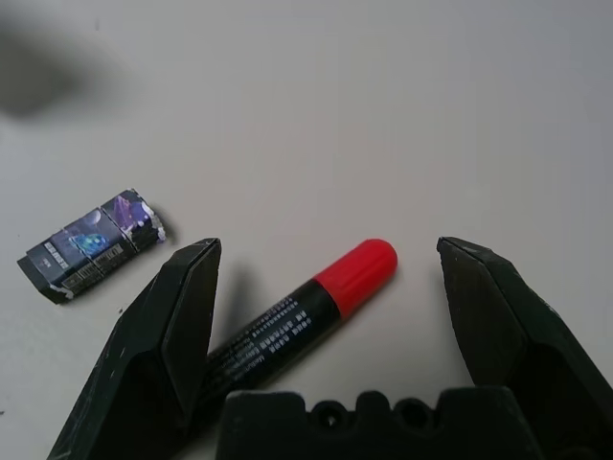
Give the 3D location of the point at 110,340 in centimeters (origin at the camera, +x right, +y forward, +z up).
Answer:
(-4.0, 8.0, -2.3)

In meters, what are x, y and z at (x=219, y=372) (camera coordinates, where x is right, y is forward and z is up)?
(-0.023, 0.110, -0.041)

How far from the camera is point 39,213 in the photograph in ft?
0.468

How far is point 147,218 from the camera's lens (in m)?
0.132

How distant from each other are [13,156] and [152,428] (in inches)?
5.24

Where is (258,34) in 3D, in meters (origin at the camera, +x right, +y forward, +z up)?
(-0.023, 0.202, 0.106)

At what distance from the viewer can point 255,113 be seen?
0.175 metres

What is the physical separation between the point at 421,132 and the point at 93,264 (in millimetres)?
151

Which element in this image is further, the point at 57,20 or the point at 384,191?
the point at 57,20

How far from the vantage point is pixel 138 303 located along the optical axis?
3.45 inches

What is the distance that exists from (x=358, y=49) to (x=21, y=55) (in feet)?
0.552

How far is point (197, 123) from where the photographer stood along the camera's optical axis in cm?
17.0

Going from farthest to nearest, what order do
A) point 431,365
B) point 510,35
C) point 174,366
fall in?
point 510,35, point 431,365, point 174,366

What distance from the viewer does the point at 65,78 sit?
0.578 ft

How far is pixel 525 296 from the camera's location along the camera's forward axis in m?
0.085

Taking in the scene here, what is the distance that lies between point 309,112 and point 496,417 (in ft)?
0.495

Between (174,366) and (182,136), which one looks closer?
(174,366)

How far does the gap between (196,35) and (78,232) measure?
0.126 m

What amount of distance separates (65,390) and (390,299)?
0.111m

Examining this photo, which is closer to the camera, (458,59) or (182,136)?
(182,136)

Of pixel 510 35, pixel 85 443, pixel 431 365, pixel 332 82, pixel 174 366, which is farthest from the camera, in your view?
pixel 510 35

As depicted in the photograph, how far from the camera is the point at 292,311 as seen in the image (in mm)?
120

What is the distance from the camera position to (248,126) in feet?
0.563
